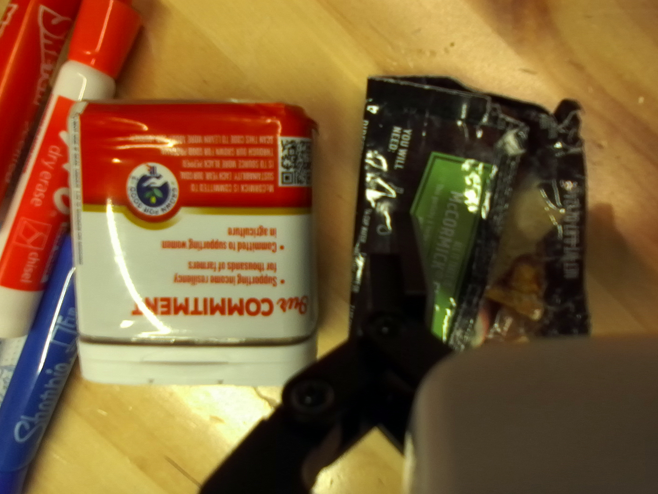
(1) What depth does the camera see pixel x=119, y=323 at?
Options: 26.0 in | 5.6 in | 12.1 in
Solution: 5.6 in
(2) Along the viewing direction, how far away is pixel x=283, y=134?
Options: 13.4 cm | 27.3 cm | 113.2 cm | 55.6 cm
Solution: 13.4 cm
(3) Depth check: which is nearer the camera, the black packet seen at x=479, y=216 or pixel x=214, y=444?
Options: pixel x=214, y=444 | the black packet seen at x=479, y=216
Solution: the black packet seen at x=479, y=216
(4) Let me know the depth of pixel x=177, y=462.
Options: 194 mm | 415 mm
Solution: 194 mm
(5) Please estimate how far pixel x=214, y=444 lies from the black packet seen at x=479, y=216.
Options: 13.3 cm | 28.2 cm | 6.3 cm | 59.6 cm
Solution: 13.3 cm
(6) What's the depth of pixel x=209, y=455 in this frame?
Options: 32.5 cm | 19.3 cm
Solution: 19.3 cm
